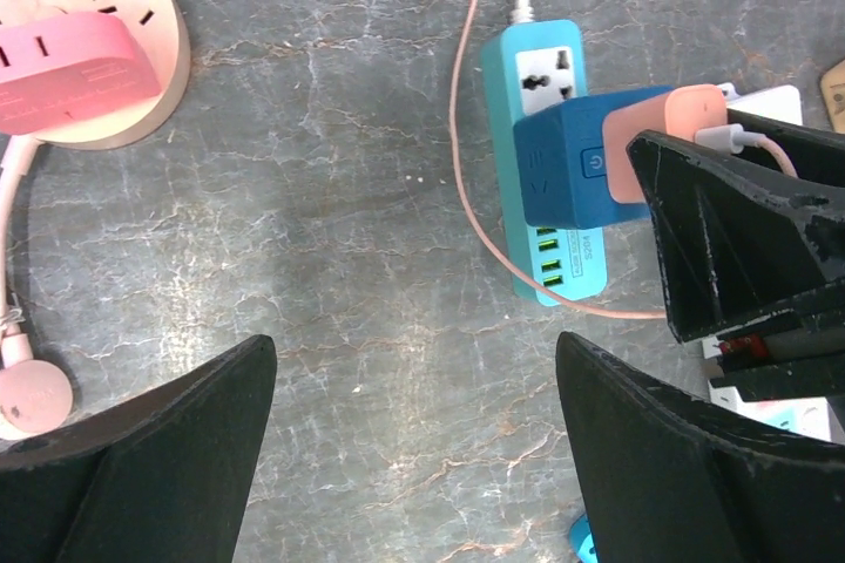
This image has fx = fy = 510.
(1) If the right half of the photo were blacked out, could you still see the dark blue adapter block seen at x=568, y=202?
Solution: No
(2) Imagine wiping the image blank with a sideways stroke beginning at the right border. Does the dark blue adapter block seen at x=568, y=202 vanish ahead of the centre point?
Solution: Yes
